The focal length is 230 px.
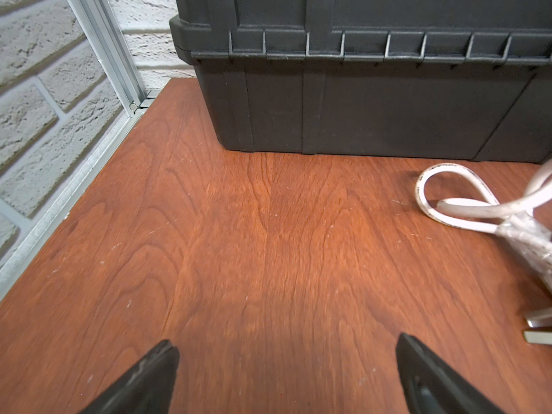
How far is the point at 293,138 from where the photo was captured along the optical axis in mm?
244

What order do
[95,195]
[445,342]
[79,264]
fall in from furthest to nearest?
[95,195], [79,264], [445,342]

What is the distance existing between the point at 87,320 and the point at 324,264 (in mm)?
171

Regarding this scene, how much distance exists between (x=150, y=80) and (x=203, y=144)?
9.10 inches

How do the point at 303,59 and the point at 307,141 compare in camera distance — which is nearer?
the point at 303,59

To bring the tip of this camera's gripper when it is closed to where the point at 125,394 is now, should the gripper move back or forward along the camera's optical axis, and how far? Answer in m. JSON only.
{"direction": "back", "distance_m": 0.028}

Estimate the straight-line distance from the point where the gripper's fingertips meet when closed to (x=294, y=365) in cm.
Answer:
5.9

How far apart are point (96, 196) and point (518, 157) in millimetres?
431

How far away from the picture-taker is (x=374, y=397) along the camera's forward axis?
0.412 feet

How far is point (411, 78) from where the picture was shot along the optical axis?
181 millimetres

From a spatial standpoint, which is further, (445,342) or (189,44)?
(189,44)

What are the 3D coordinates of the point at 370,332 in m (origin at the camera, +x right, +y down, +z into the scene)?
(0.062, 0.077, 0.147)

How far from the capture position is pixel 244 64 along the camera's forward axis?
0.618 ft

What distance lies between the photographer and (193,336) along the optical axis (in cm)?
15.4

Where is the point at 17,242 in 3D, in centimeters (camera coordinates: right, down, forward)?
(-26.9, 3.4, 25.9)

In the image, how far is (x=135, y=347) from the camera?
15.3 centimetres

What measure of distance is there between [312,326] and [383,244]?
0.281ft

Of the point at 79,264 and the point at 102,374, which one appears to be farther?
the point at 79,264

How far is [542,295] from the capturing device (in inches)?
5.98

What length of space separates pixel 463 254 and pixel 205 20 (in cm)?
25.7

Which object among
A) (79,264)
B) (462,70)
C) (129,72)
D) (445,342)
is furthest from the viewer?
(129,72)

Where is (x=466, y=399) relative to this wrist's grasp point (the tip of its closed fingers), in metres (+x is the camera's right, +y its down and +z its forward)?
(0.044, -0.005, -0.037)

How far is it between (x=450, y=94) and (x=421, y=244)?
12.0cm

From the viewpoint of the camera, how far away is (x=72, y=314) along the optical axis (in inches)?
6.74

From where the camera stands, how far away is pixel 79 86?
0.334 m

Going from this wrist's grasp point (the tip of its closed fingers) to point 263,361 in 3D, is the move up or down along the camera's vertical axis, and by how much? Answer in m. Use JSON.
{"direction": "down", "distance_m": 0.037}

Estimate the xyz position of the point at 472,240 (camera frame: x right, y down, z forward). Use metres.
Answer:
(0.163, 0.026, 0.181)
